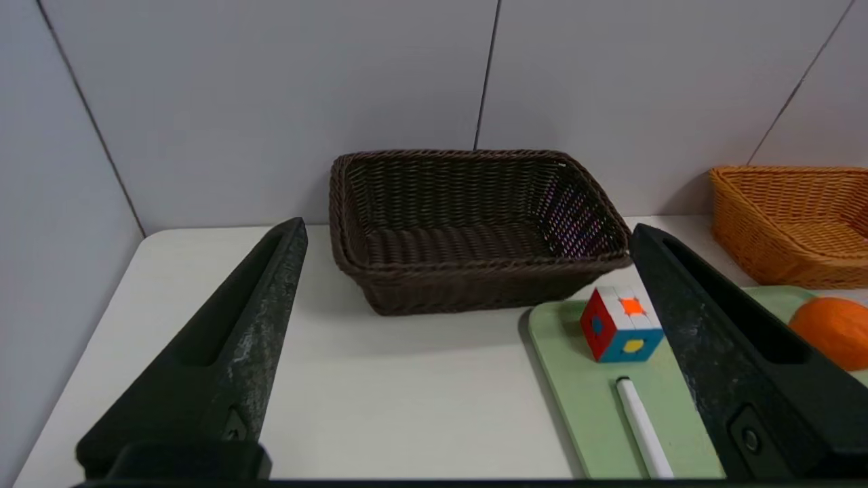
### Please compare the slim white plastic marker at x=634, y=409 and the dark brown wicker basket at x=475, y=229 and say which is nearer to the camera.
the slim white plastic marker

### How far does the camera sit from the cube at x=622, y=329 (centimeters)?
40.2 centimeters

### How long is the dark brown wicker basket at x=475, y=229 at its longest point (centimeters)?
29.5 centimeters

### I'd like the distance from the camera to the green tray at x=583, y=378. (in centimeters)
42.2 centimeters

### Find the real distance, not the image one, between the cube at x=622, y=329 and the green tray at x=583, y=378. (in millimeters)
62 millimeters

